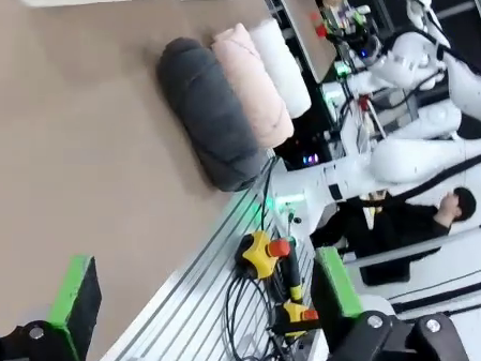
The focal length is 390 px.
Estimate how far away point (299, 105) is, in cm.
80.6
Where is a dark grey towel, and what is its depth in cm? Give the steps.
Location: (196, 89)
Edges: (171, 41), (248, 185)
Size in the image = sqrt((248 - 171)^2 + (185 - 41)^2) = 163 px
Actual size: about 20.7 cm
Distance = focal length * actual size / size in the image = 390 * 20.7 / 163 = 49.5 cm
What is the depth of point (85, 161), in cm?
35.0
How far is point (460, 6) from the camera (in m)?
3.365
